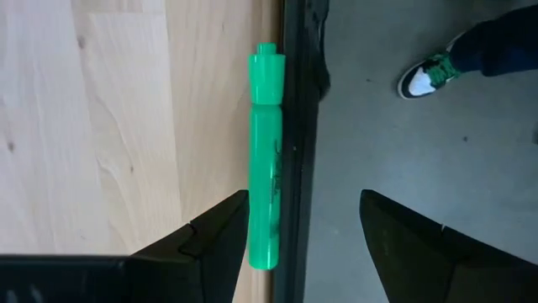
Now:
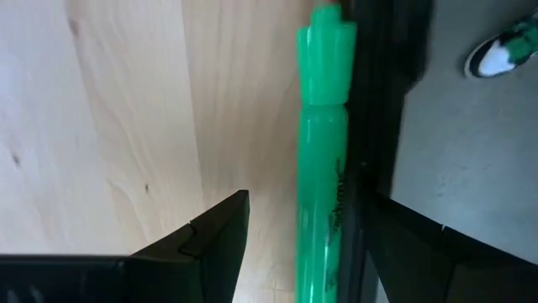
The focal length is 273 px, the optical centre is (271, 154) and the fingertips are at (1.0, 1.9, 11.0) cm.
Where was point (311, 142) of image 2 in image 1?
[258, 131]
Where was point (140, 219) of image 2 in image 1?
[123, 194]
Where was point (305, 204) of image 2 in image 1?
[254, 175]
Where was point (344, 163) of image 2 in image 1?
[280, 146]
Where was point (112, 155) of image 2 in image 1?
[103, 143]
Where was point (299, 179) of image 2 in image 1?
[250, 158]
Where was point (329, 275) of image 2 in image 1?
[273, 226]
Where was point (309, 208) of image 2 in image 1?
[258, 178]
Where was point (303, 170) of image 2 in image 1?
[252, 148]
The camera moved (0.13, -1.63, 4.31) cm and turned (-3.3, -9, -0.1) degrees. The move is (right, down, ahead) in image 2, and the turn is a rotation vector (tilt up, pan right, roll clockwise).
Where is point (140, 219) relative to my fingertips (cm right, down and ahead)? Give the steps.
In image 1: (123, 194)
Lens distortion: small
Without the rotation = (123, 194) rotated by (3.3, 9, 0.1) degrees = (175, 176)
Parallax in y = 176 - 219 = -43 px
Pixels from centre = 176 - 154 = 22 px
Depth = (focal length · move down - pixels from centre · move ahead) / parallax = (273 · (-1.63) - 22 · 4.31) / (-43) = (-444.99 - 94.82) / (-43) = -539.81 / (-43) = 12.6 cm
Right of the camera = (x - centre x) · depth / focal length = (140 - 271) · 12.6 / 273 = -6.0 cm
Down from the camera = (y - centre y) · depth / focal length = (219 - 154) · 12.6 / 273 = 3.0 cm
From the fingertips = (right, down, depth) - fingertips = (-6.0, 3.0, 12.6) - (1.0, 1.9, 11.0) = (-7.0, 1.1, 1.6) cm
Between the fingers? no
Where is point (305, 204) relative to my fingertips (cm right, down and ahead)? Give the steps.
In image 1: (254, 175)
Lens distortion: small
Without the rotation = (254, 175) rotated by (3.3, 9, 0.1) degrees = (297, 159)
Parallax in y = 159 - 204 = -45 px
Pixels from centre = 159 - 154 = 5 px
Depth = (focal length · move down - pixels from centre · move ahead) / parallax = (273 · (-1.63) - 5 · 4.31) / (-45) = (-444.99 - 21.55) / (-45) = -466.54 / (-45) = 10.4 cm
Right of the camera = (x - centre x) · depth / focal length = (305 - 271) · 10.4 / 273 = 1.3 cm
Down from the camera = (y - centre y) · depth / focal length = (204 - 154) · 10.4 / 273 = 1.9 cm
From the fingertips = (right, down, depth) - fingertips = (1.3, 1.9, 10.4) - (1.0, 1.9, 11.0) = (0.3, 0.0, -0.6) cm
Between the fingers? yes
